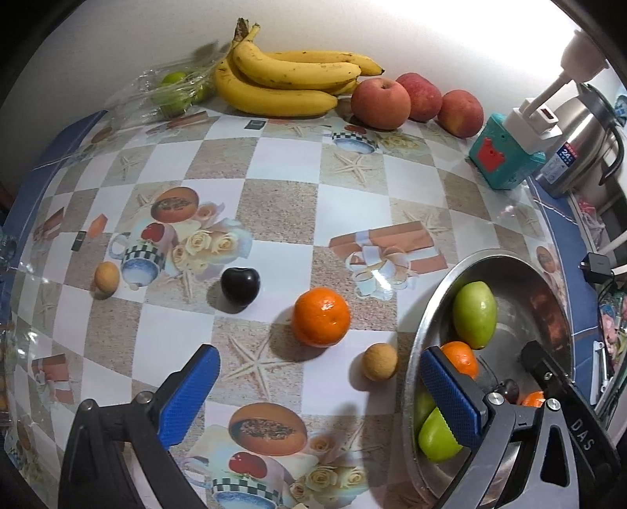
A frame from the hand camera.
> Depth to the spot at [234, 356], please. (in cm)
15.2 cm
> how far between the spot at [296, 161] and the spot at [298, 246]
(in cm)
9.3 cm
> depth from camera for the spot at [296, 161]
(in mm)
213 mm
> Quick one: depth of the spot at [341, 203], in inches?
7.9 in
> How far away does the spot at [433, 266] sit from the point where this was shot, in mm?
191 mm
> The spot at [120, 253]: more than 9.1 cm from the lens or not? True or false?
true
